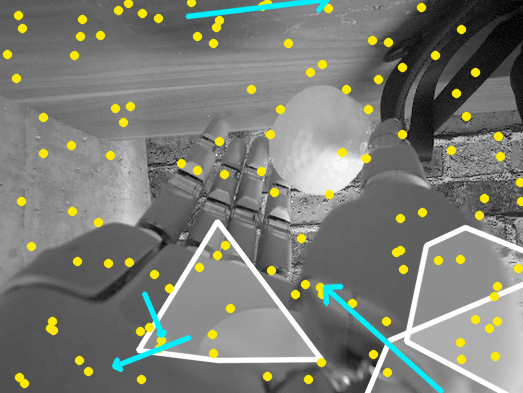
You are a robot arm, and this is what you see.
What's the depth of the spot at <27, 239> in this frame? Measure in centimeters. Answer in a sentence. I'd say 33.9 centimetres.
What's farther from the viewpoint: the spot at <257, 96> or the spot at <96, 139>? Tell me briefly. The spot at <96, 139>, by depth.
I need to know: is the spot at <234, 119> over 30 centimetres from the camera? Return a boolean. True
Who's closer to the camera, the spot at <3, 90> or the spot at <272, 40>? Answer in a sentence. It's the spot at <272, 40>.
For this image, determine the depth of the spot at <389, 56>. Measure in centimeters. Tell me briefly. About 25.1 centimetres from the camera.
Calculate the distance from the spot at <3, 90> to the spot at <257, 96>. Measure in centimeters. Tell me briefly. Best guess: 31.9 centimetres.
